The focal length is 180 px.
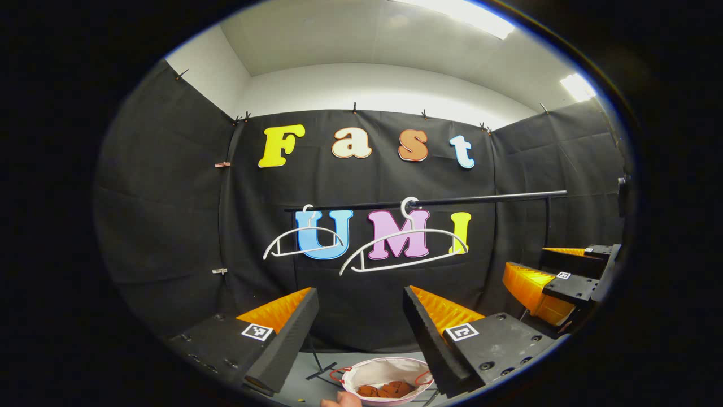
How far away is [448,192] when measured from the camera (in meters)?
1.05

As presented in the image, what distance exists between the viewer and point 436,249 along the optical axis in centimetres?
96.7

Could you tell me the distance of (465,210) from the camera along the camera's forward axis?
1.03 m

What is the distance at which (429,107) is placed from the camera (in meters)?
1.16

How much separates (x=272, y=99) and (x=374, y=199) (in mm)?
1225

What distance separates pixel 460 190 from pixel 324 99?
4.006 ft

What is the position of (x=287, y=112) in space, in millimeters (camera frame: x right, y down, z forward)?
(-530, -774, 1058)

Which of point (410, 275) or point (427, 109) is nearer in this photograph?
point (410, 275)

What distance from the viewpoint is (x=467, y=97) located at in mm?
1249

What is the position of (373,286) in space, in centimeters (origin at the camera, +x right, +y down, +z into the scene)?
(7.2, 50.0, 91.1)

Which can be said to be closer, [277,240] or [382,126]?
[277,240]

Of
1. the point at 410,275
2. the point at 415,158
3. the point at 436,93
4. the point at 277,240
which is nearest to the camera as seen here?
the point at 277,240

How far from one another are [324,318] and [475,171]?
1.48 metres

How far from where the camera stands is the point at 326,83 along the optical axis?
1.14 meters

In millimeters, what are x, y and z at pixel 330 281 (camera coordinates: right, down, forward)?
(-163, 463, 897)

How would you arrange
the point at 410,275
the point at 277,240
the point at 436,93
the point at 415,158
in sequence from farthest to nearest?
the point at 436,93 → the point at 415,158 → the point at 410,275 → the point at 277,240

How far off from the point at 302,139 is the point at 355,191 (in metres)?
0.50

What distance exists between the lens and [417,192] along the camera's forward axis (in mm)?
1036

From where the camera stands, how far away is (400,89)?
3.951 feet

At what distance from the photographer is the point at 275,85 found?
43.51 inches

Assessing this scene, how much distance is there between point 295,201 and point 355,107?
0.85 meters

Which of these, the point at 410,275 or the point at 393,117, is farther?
the point at 393,117

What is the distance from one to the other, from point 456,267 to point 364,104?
1423 millimetres
